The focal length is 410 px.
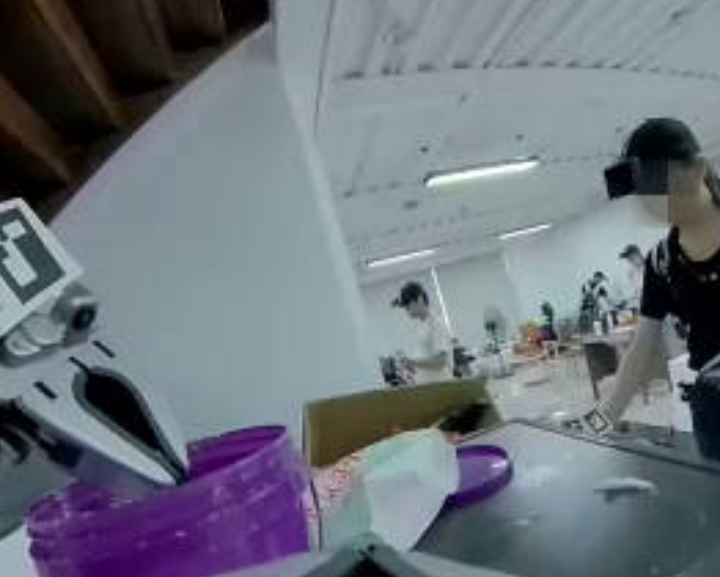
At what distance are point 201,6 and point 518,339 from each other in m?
4.082

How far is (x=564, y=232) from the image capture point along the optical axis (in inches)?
171.86

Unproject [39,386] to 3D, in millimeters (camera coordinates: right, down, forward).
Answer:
(-175, 48, 190)

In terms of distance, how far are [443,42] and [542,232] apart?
9.140 ft

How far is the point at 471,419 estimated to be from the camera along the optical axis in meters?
1.139

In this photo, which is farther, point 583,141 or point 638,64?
point 583,141

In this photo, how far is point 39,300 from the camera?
0.194 m

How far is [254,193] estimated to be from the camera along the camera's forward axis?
1.625 meters

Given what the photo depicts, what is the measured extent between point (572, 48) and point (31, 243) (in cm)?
327.1

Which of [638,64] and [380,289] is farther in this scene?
[380,289]

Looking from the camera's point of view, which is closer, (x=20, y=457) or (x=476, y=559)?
(x=20, y=457)

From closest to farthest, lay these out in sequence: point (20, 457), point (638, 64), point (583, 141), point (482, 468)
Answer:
point (20, 457) < point (482, 468) < point (638, 64) < point (583, 141)

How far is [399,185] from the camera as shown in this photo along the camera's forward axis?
3.994 metres

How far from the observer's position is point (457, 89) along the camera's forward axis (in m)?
2.631

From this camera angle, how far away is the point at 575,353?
4.128 metres

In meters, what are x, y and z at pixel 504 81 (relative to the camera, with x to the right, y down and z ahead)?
(0.982, -1.466, 2.700)

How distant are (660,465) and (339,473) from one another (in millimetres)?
347

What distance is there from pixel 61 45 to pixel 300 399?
1.414m

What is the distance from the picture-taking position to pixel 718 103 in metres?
3.440

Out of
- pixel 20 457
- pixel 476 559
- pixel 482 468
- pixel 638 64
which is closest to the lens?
pixel 20 457

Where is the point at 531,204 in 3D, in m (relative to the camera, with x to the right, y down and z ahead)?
(1.786, -0.910, 4.162)

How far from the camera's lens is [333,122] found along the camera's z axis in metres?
2.705

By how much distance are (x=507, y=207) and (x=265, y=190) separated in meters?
3.155
